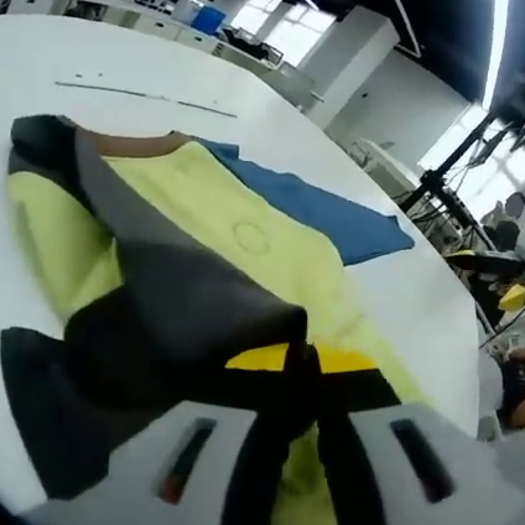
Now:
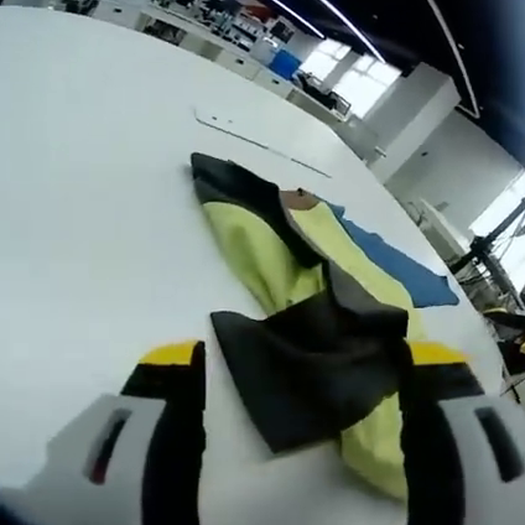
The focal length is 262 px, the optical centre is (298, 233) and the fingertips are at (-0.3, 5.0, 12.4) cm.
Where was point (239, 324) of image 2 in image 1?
[20, 347]
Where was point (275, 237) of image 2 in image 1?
[72, 206]
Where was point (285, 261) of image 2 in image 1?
[78, 242]
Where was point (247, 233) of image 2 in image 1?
[27, 210]
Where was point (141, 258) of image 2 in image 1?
out of view
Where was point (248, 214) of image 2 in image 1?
[40, 181]
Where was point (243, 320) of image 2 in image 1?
[31, 339]
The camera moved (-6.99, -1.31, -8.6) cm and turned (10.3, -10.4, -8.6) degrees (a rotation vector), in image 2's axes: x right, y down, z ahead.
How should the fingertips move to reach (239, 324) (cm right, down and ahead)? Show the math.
Match in image 1: (20, 347)
Lens distortion: too large to triangulate
Estimated depth: about 13.9 cm
Right of the camera: about -3.4 cm
Down from the camera: about 5.2 cm
Offset = (right, down, depth) - fingertips = (-3.4, 5.2, 13.9) - (-0.3, 5.0, 12.4) = (-3.1, 0.2, 1.5) cm
Between the fingers? maybe
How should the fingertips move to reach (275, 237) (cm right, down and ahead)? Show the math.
Match in image 1: (72, 206)
Lens distortion: too large to triangulate
Estimated depth: about 19.0 cm
Right of the camera = (x - centre x) * depth / focal length = (275 - 298) * 19.0 / 262 = -1.7 cm
Down from the camera = (y - centre y) * depth / focal length = (237 - 233) * 19.0 / 262 = 0.3 cm
Offset = (right, down, depth) - fingertips = (-1.7, 0.3, 19.0) - (-0.3, 5.0, 12.4) = (-1.4, -4.7, 6.6) cm
Between the fingers? no
